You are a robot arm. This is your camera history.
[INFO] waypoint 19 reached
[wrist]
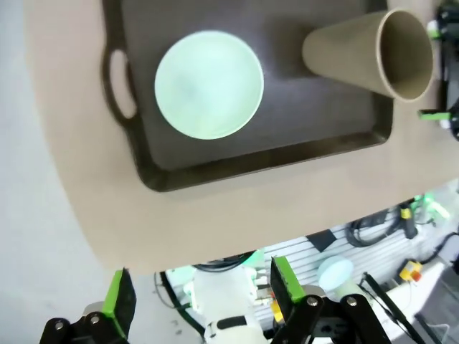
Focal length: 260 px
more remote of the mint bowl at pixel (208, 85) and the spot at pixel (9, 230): the spot at pixel (9, 230)
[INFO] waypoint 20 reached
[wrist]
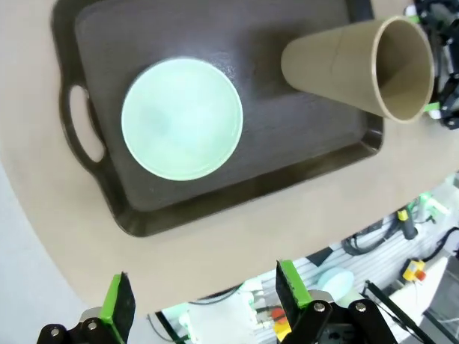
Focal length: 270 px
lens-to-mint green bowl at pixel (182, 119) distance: 276 millimeters
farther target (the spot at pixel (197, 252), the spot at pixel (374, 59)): the spot at pixel (197, 252)
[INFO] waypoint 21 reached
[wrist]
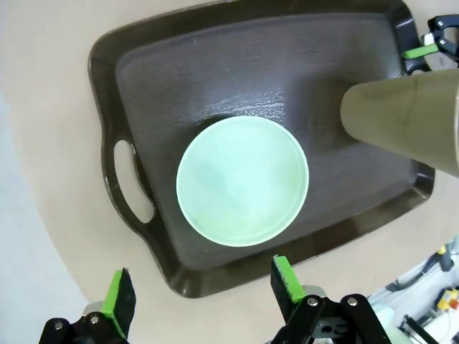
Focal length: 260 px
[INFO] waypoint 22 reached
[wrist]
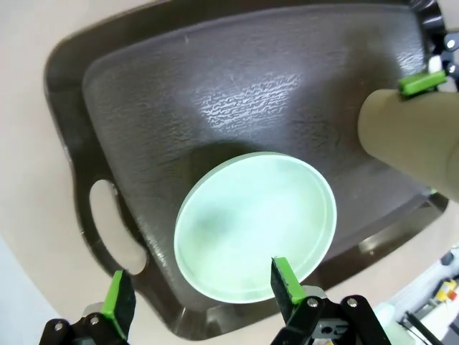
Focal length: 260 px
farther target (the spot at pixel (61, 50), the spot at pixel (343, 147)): the spot at pixel (343, 147)
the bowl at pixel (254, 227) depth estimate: 206 millimeters
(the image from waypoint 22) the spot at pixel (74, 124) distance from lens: 159 millimeters
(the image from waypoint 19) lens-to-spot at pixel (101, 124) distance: 308 millimeters
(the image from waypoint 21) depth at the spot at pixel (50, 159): 236 millimeters
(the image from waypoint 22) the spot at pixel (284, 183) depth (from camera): 194 millimeters
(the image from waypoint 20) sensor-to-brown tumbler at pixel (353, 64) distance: 179 millimeters
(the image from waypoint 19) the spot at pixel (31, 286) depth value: 1398 millimeters
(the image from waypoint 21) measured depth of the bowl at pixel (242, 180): 248 millimeters
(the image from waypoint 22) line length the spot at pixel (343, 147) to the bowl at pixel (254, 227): 108 millimeters
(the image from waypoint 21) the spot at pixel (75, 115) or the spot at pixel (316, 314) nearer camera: the spot at pixel (316, 314)
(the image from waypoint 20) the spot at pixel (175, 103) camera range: 267 millimeters
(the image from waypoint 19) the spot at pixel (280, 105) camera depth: 336 millimeters
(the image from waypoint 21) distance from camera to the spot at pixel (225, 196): 241 millimeters
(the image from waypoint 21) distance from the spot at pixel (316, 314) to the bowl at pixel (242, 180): 164 millimeters
